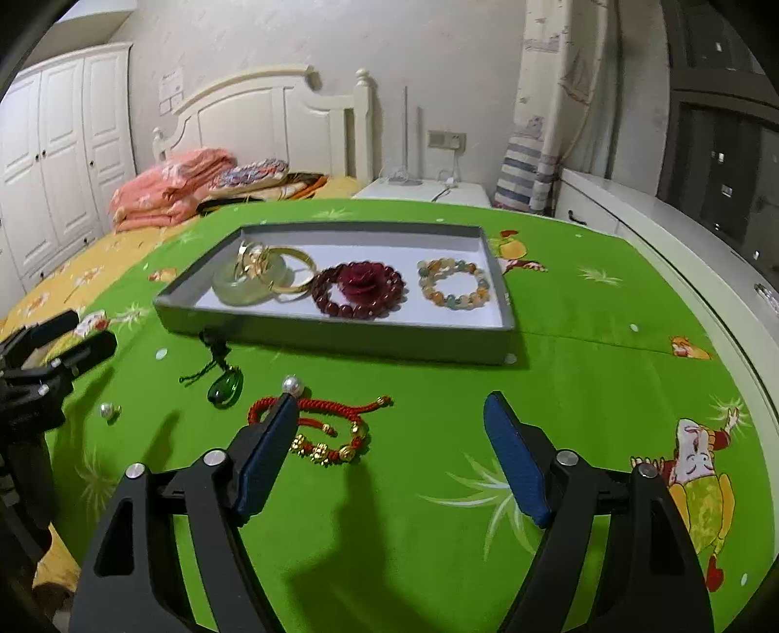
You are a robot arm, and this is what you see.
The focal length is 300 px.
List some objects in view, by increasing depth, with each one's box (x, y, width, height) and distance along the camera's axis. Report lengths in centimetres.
1. white pearl: [282, 374, 23, 24], 17.0 cm
2. green pendant: [207, 367, 36, 42], 17.1 cm
3. dark red bead bracelet: [311, 261, 94, 58], 23.8 cm
4. pale jade bangle: [212, 253, 82, 53], 24.4 cm
5. gold bangle: [256, 247, 61, 47], 26.2 cm
6. multicolored bead bracelet: [417, 258, 73, 52], 26.5 cm
7. folded pink quilt: [110, 148, 127, 82], 100.4 cm
8. folded pink quilt: [115, 207, 81, 25], 105.9 cm
9. white nightstand: [353, 178, 138, 30], 110.8 cm

